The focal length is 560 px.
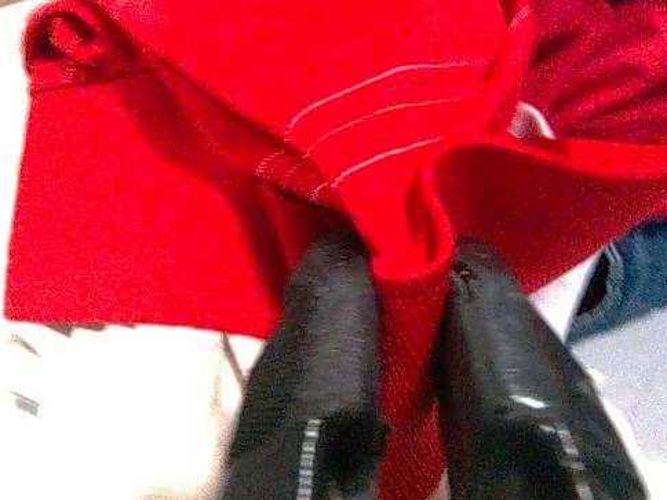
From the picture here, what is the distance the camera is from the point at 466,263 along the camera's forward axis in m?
0.076

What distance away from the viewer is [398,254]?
7.5cm

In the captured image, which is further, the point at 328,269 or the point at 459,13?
the point at 459,13

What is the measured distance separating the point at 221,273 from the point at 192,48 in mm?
51

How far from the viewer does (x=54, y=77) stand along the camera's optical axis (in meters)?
0.174

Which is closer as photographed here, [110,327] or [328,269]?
[328,269]

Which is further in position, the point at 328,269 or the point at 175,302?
the point at 175,302

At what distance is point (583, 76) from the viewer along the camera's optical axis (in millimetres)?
154

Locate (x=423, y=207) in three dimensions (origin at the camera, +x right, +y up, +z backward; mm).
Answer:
(13, 6, -78)

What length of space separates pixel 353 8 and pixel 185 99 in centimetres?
4.4

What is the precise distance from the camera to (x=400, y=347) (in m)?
0.074

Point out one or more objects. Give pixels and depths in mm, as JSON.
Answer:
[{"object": "red garment", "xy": [270, 124], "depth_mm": 104}]

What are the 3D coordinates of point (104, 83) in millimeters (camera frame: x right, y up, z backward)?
(-70, 51, -171)

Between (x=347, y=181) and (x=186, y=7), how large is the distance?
79mm

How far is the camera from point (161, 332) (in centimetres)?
11.7

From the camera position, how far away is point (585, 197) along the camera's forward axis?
88 mm

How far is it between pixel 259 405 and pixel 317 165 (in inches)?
1.73

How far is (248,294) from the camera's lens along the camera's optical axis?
118 millimetres
